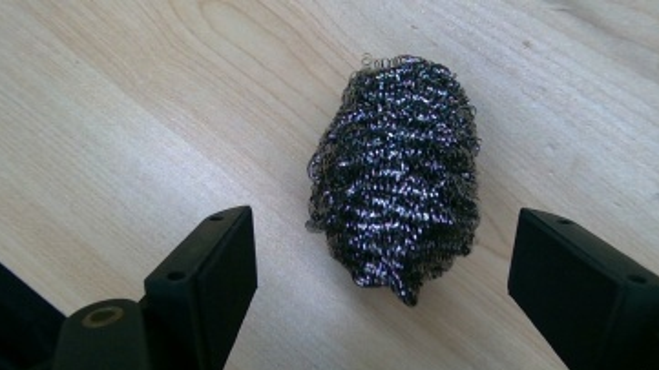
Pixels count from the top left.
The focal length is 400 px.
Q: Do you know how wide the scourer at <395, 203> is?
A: 48 mm
